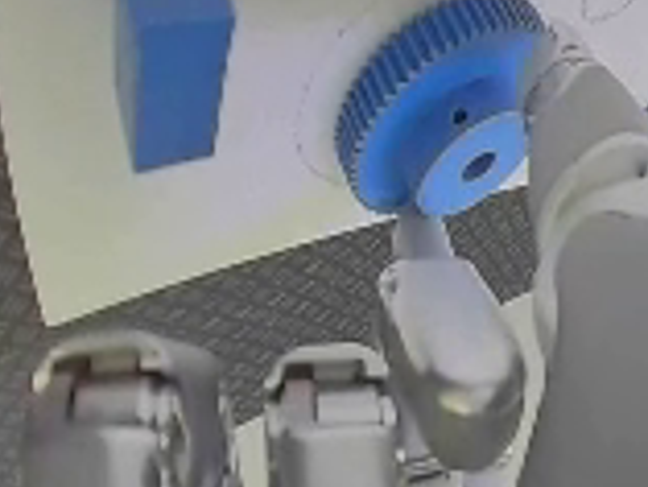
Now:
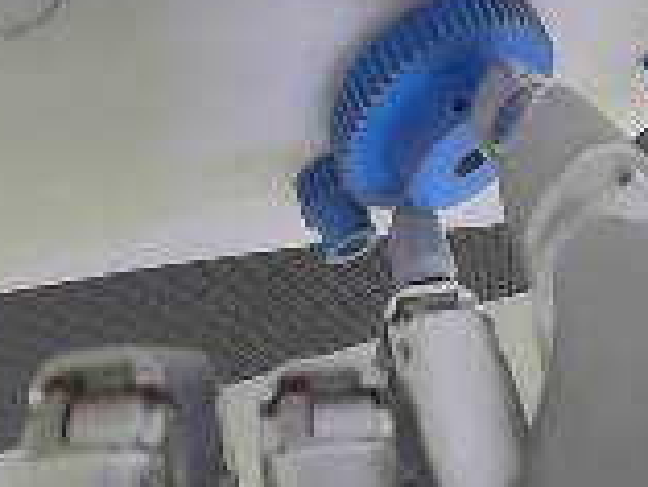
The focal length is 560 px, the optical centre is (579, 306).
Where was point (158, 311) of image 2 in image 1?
[506, 227]
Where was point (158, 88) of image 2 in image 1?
[625, 50]
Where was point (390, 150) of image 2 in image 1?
moved
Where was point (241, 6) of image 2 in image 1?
out of view
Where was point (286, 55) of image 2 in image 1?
out of view
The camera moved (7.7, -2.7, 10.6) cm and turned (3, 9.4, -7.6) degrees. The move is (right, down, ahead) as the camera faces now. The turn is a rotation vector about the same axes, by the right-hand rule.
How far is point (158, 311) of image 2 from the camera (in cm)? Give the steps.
Same point in image 1: (506, 227)
Lens distortion: too large to triangulate
Estimated depth ≈ 17.6 cm
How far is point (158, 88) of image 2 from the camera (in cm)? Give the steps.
Same point in image 1: (625, 50)
Lens distortion: too large to triangulate
Estimated depth ≈ 8.9 cm
